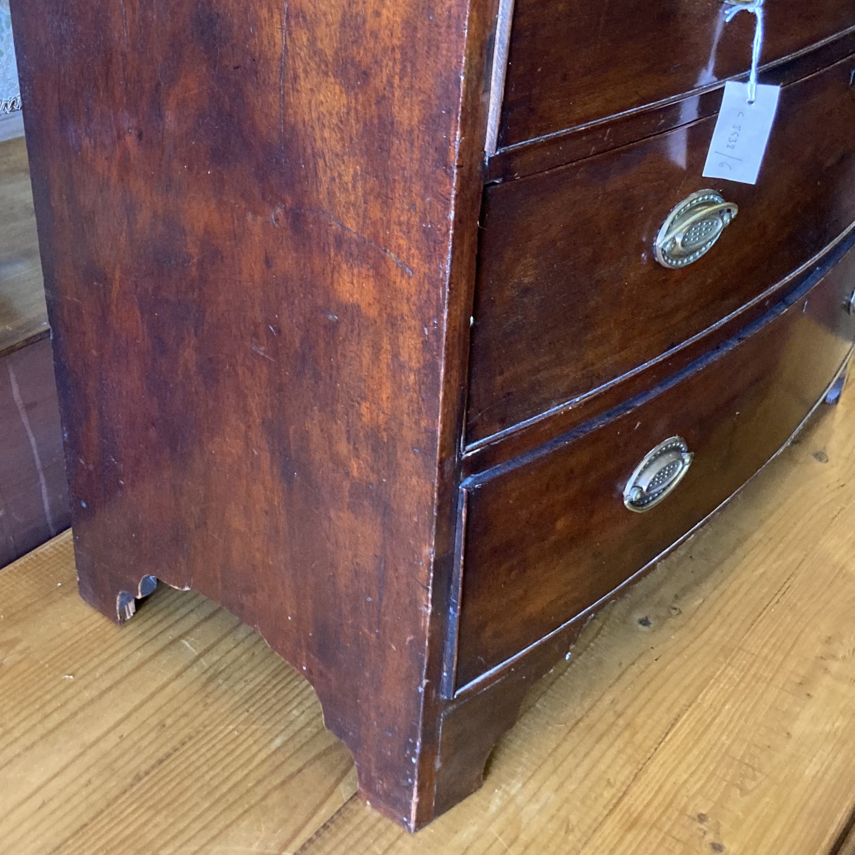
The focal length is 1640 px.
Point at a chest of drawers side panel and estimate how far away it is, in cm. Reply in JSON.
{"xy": [246, 173], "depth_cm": 103.2}
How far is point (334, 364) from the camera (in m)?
1.032
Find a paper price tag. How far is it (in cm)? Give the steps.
Pixel: (741, 133)
Opposite edges: (726, 177), (759, 85)
Apparent size = sqrt((759 - 726)^2 + (177 - 85)^2) = 98 px
Real size ≈ 6.3 cm
Distance from the camera = focal length * real size / apparent size = 1640 * 6.3 / 98 = 105.4 cm
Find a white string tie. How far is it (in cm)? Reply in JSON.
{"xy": [758, 36], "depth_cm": 102.4}
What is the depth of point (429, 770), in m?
1.128
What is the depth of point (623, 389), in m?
1.098
